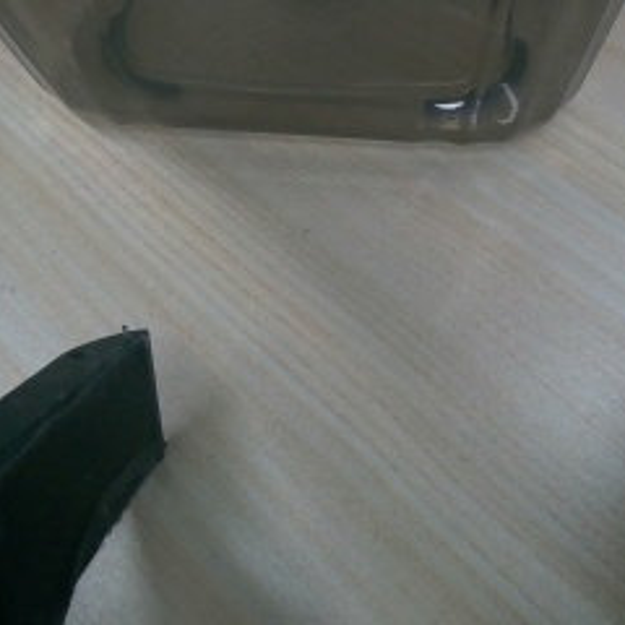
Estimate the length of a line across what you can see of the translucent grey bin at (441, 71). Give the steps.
Actual span ~ 13.6 cm
Edge pixels: (35, 71), (587, 71)
Span in pixels = 587 - 35 = 552 px
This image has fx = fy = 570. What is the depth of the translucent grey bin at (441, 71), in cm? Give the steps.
Distance = focal length * actual span / span in pixels = 570 * 13.6 / 552 = 14.0 cm
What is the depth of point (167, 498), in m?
0.095
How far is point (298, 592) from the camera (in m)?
0.088
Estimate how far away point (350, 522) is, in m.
0.093
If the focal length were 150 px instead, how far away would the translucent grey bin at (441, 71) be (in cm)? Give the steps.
Distance = focal length * actual span / span in pixels = 150 * 13.6 / 552 = 3.7 cm
